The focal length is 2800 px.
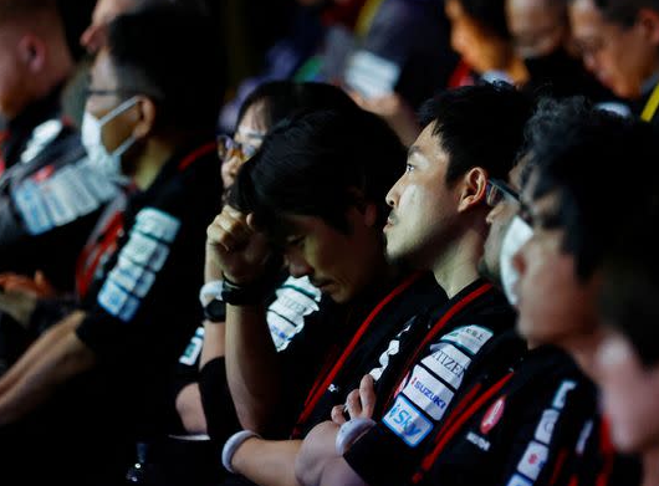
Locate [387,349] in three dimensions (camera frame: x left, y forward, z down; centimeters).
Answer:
(-10, 499, 19)

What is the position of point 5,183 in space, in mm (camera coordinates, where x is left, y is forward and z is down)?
(906, 7871, -167)

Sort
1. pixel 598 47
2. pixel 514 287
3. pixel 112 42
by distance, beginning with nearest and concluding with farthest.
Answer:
pixel 514 287 → pixel 112 42 → pixel 598 47

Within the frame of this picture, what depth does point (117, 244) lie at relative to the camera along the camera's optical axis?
6916 mm

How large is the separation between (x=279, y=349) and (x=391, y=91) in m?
4.66

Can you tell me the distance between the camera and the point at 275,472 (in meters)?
4.96

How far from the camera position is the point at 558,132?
12.7 feet

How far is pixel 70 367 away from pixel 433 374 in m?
2.56

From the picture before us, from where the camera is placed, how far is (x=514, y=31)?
356 inches

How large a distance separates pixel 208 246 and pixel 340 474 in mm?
1009

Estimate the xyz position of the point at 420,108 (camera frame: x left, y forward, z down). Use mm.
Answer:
(-172, 5280, -253)

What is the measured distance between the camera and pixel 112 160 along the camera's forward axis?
7144mm

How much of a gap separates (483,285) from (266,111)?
57.7 inches

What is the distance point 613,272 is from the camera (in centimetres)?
304

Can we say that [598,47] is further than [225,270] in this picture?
Yes

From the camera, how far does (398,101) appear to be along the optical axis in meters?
7.98

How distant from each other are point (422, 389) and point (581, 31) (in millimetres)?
4162

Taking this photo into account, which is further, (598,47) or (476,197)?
(598,47)

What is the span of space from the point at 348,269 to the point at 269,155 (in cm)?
26

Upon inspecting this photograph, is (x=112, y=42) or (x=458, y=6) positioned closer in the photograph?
(x=112, y=42)

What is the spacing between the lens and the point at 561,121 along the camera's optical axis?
411 centimetres

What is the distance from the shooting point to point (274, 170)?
16.9ft

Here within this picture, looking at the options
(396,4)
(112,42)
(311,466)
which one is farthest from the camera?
(396,4)
